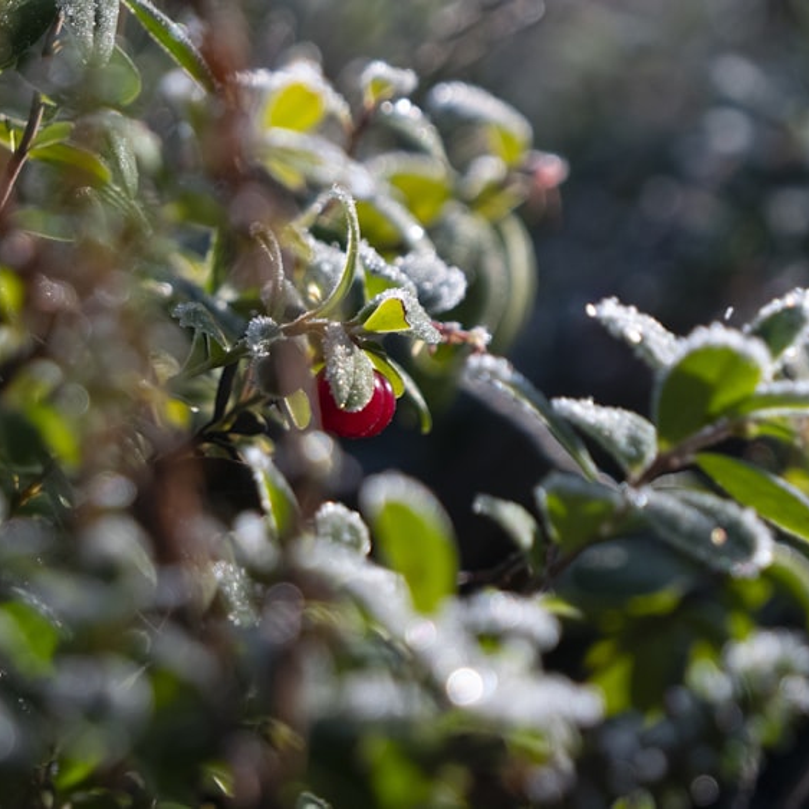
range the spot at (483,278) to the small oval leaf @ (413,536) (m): 0.12
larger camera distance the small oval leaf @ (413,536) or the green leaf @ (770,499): green leaf
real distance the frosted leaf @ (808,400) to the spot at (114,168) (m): 0.08
